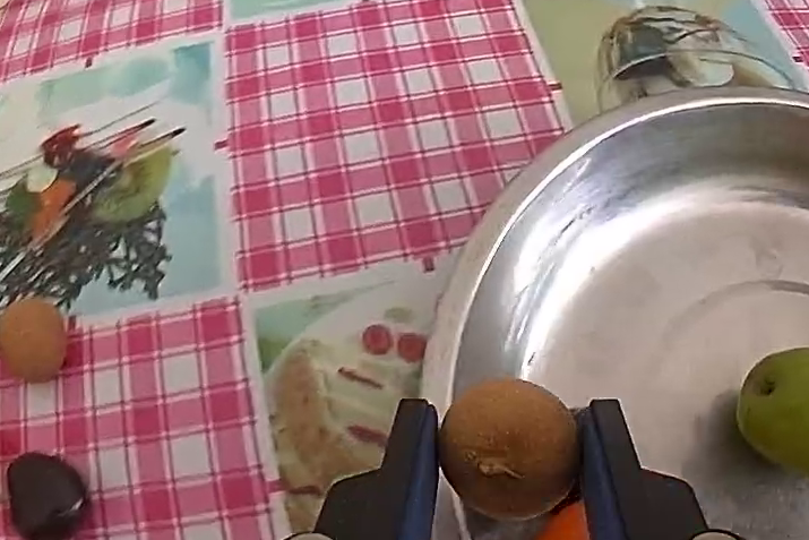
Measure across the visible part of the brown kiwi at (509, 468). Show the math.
Real span ≈ 2.5 cm
Edge pixels: (509, 377), (509, 519)
Span in pixels = 519 - 377 = 142 px
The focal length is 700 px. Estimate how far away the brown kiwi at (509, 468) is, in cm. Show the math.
Distance from the camera = focal length · real span / span in pixels = 700 · 2.5 / 142 = 12.3 cm
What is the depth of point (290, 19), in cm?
27.4
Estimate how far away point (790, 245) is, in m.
0.24
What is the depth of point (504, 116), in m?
0.26
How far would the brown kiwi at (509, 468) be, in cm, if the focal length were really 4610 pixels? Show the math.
Distance from the camera = focal length · real span / span in pixels = 4610 · 2.5 / 142 = 81.2 cm
